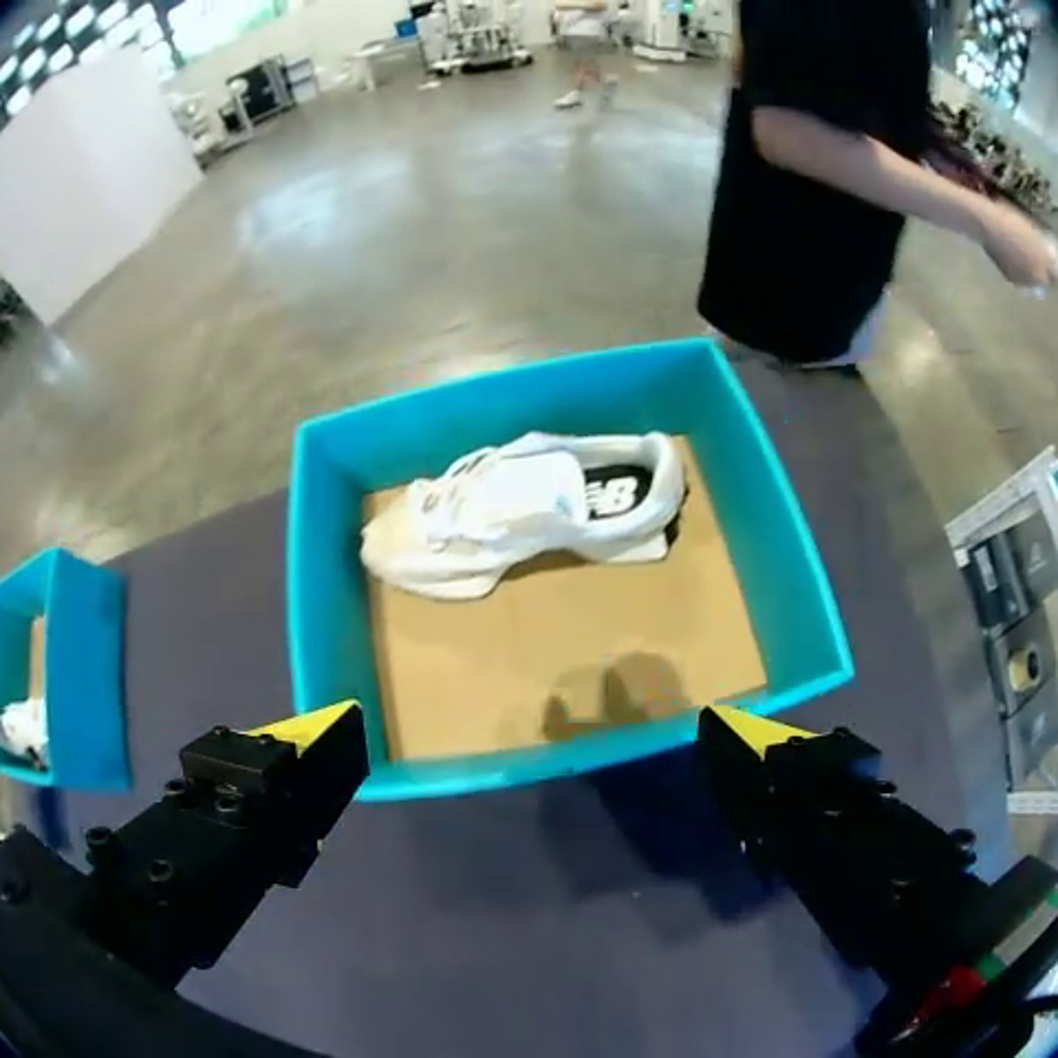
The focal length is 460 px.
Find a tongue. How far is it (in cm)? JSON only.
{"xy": [525, 486], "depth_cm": 36.2}
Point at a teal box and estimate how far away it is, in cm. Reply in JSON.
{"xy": [675, 386], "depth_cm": 40.6}
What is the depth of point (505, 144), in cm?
242.3
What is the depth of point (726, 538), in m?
0.429
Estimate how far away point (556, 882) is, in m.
0.332
